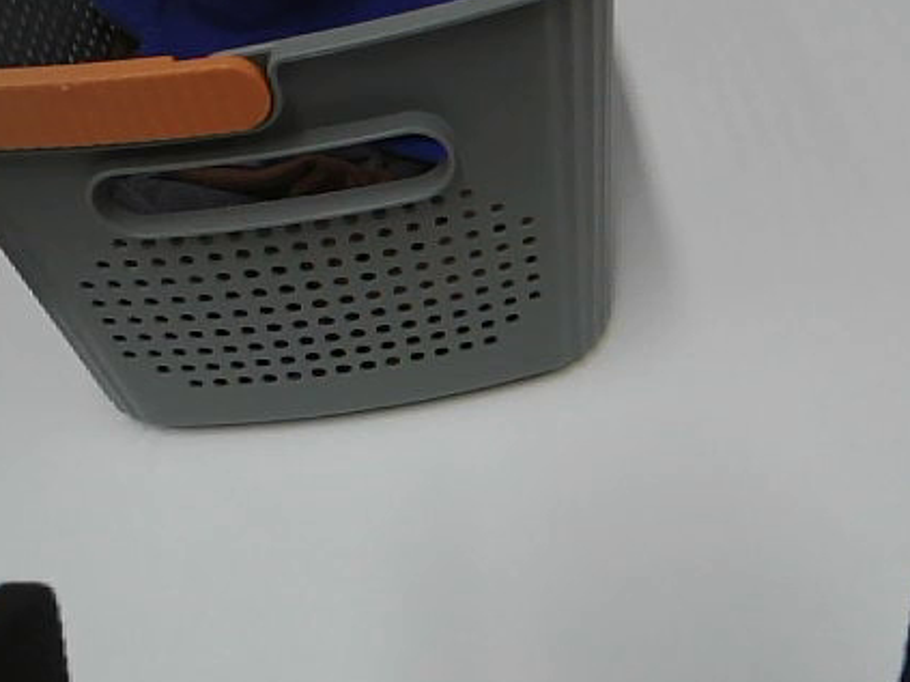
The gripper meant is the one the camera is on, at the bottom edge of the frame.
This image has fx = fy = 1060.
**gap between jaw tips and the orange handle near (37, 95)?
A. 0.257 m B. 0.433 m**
A. 0.257 m

